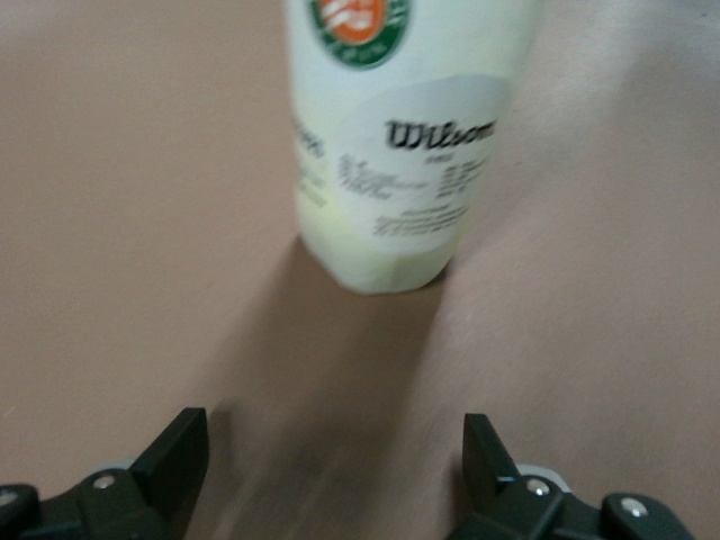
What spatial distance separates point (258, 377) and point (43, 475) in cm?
7.4

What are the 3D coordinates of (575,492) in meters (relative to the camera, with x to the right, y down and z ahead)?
(0.073, 0.075, 0.149)

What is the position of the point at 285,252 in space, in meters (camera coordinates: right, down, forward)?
(-0.036, -0.010, 0.203)

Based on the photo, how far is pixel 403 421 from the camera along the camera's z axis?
15.9 centimetres

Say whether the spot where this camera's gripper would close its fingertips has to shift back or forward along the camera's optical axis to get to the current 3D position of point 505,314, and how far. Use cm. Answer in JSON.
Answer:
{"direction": "forward", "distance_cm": 2.6}

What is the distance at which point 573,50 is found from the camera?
34.2 centimetres

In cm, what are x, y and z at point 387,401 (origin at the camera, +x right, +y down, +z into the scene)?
(0.9, 4.7, 16.4)

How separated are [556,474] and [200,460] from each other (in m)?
0.122

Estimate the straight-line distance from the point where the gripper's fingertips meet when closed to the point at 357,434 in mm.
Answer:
13

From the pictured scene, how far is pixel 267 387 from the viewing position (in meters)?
0.164

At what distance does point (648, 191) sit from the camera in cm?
24.6

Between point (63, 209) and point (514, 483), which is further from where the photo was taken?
point (63, 209)

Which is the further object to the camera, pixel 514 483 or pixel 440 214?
pixel 440 214

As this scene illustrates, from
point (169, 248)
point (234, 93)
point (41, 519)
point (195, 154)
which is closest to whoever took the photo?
point (41, 519)

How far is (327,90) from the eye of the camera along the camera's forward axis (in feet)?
0.387

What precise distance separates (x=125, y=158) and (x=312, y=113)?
15.6 cm

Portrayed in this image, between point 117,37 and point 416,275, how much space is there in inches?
11.35

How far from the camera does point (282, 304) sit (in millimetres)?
186

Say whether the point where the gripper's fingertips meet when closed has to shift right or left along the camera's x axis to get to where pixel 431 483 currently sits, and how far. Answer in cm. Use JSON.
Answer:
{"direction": "right", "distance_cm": 3.3}

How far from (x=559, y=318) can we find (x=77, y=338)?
200 millimetres

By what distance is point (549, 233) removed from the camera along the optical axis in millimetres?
221

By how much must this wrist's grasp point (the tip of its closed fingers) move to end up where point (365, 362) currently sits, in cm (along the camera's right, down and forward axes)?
(1.1, -2.8, 0.8)

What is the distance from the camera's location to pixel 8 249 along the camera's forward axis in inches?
7.61

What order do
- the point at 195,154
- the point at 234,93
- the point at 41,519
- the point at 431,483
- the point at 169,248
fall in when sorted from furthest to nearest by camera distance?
the point at 234,93 > the point at 195,154 > the point at 169,248 > the point at 431,483 > the point at 41,519

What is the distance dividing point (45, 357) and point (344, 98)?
0.149 metres

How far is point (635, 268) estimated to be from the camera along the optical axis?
21.1 cm
